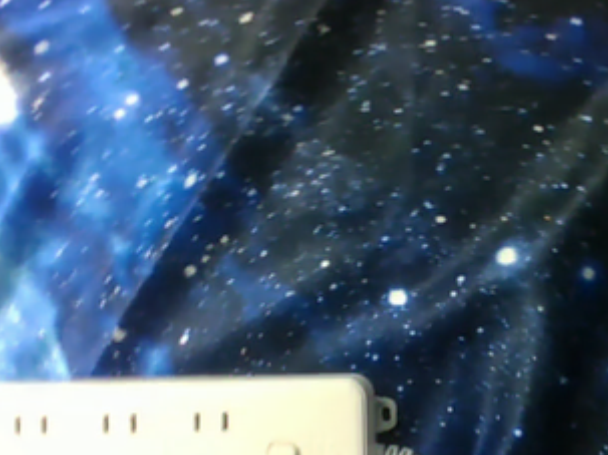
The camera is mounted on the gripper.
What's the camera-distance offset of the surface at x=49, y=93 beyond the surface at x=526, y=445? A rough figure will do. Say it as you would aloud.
three inches

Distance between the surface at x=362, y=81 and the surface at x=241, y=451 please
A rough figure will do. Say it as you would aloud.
seven inches

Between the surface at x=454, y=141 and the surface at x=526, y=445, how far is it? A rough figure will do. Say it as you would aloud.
six inches

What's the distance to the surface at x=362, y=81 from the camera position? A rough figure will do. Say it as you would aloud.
seventeen inches

